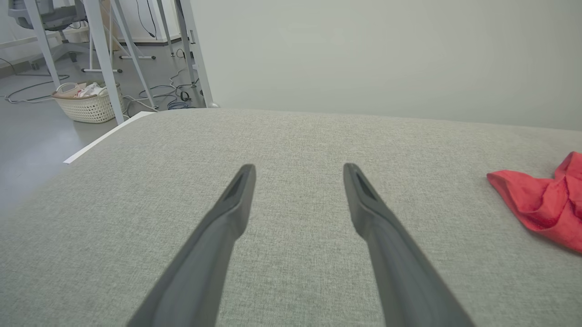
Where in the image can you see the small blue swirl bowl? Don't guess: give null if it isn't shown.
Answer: null
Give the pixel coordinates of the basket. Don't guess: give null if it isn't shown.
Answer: 86,104
